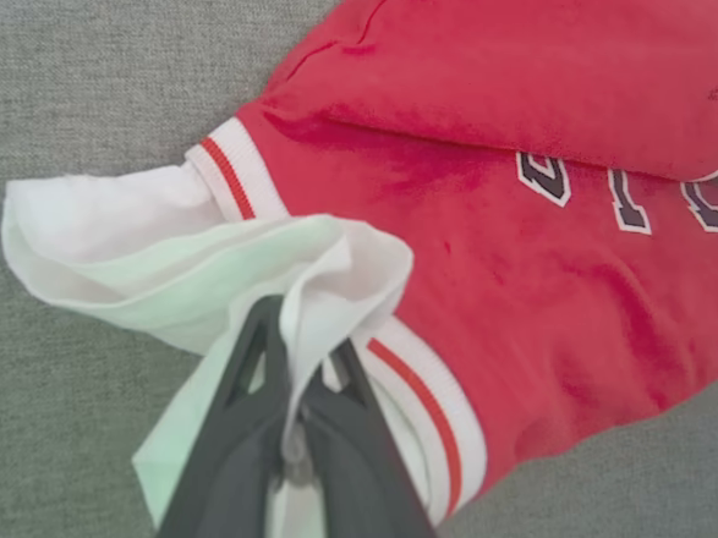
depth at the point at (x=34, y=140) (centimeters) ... 15
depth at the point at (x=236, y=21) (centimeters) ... 17
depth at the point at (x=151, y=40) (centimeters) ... 16
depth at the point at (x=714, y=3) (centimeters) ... 21
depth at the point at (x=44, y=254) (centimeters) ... 12
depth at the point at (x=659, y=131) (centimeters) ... 20
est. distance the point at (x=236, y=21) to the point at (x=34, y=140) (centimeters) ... 7
